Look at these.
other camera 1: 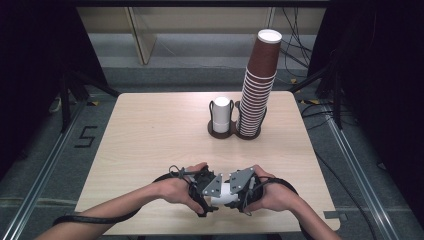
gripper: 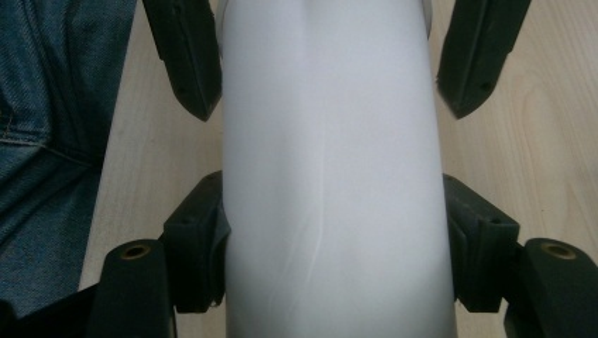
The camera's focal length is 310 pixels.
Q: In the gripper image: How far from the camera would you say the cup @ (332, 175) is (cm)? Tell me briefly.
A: 6.4 centimetres or so.
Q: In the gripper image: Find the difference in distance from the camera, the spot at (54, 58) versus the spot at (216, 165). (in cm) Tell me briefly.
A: Depth difference is 5.6 centimetres.
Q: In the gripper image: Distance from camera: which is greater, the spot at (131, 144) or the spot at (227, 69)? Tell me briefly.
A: The spot at (131, 144), it's more distant.
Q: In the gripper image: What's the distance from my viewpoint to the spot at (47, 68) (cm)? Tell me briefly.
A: I'd say 20.3 centimetres.
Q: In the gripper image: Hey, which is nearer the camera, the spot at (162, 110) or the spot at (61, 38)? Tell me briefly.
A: The spot at (162, 110) is nearer the lens.
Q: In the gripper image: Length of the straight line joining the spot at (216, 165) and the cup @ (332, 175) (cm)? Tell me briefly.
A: I get 10.0 centimetres.
